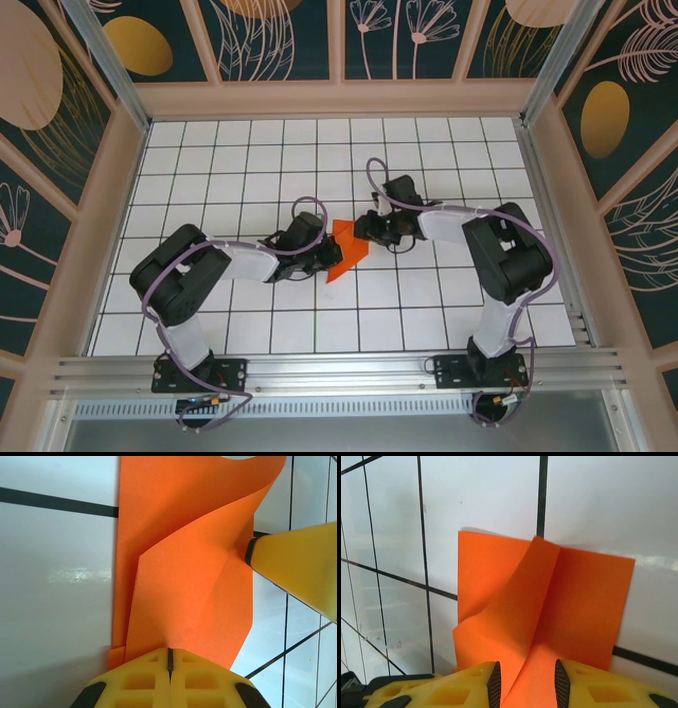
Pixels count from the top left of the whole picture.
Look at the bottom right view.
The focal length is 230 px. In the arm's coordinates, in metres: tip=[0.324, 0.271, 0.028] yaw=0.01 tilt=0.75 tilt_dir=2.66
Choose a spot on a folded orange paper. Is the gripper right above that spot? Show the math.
Folded orange paper: at (569, 604)
Where the gripper would land: (548, 659)
Offset right in the picture ≈ 0.010 m
Offset up in the picture ≈ 0.027 m
Picture right, in the arm's axes = (cos(yaw), sin(yaw)) = (cos(0.01), sin(0.01)) = (1.000, 0.010)
Picture up, in the arm's axes = (-sin(yaw), cos(yaw)) = (-0.010, 1.000)
Move = offset right × picture right + offset up × picture up = 0.010 × (1.000, 0.010) + 0.027 × (-0.010, 1.000) = (0.010, 0.027) m
Goal = tip + move = (0.324, 0.271) + (0.010, 0.027) = (0.334, 0.298) m
Length of the move = √(0.010² + 0.027²) = 0.029 m
Lined up (within 0.02 m)? 0.029 ≥ 0.02, so no
